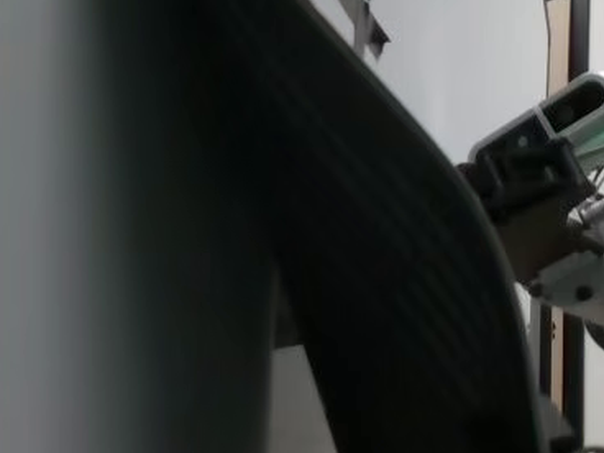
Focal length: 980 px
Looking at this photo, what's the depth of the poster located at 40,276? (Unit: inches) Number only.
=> 7
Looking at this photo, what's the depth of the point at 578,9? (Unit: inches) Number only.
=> 97
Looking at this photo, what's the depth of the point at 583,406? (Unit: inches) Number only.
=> 90
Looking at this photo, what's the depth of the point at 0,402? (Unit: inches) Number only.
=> 7
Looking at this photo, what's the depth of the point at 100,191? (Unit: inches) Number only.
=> 8
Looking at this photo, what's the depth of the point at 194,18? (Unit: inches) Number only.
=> 9
